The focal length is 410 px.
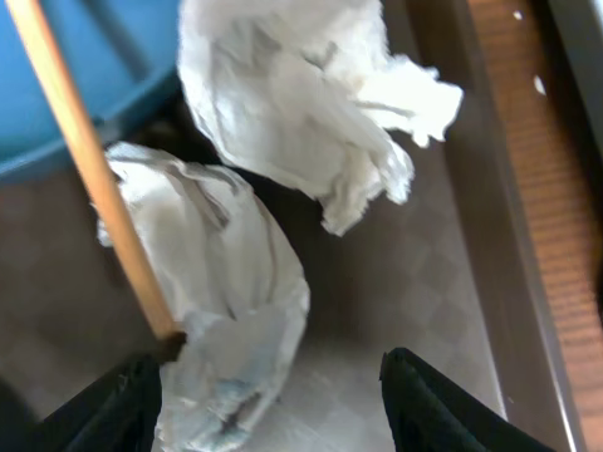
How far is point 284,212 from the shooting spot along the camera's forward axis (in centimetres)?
14.4

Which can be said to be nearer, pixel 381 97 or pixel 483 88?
pixel 381 97

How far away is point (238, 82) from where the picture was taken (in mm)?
98

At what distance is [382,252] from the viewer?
14.6 cm

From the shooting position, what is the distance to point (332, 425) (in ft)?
0.45

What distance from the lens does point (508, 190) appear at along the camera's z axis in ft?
0.47

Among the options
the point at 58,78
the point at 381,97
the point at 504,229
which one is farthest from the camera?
the point at 504,229

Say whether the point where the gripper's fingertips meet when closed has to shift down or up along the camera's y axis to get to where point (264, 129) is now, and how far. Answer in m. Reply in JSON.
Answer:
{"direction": "up", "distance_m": 0.059}

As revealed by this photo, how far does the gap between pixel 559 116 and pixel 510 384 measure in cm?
10.1

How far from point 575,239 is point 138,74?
0.558 feet

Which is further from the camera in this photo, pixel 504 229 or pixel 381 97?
pixel 504 229

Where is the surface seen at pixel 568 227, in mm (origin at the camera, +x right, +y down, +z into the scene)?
(97, 1, 157)

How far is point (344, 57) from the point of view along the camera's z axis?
11.5cm

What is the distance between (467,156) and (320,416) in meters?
0.10

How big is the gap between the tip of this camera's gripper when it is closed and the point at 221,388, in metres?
0.01

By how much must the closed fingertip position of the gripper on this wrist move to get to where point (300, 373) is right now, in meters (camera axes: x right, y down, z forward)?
(0.008, 0.016, 0.043)

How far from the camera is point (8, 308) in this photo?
12.9cm

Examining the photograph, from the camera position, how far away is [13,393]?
0.13 meters

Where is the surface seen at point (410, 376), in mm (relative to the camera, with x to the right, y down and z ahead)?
(21, 29, 80)

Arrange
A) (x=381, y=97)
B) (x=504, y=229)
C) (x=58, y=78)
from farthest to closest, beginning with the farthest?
(x=504, y=229)
(x=381, y=97)
(x=58, y=78)

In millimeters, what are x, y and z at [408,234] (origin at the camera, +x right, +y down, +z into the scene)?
(38, 3, 148)

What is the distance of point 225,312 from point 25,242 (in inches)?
3.32

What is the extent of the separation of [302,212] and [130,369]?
0.267 feet

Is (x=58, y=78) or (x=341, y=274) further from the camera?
(x=341, y=274)

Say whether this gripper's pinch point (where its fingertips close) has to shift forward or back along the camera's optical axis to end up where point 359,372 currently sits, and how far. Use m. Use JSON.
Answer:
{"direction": "forward", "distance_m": 0.045}

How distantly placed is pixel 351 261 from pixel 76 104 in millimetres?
97

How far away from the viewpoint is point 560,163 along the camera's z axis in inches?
6.29
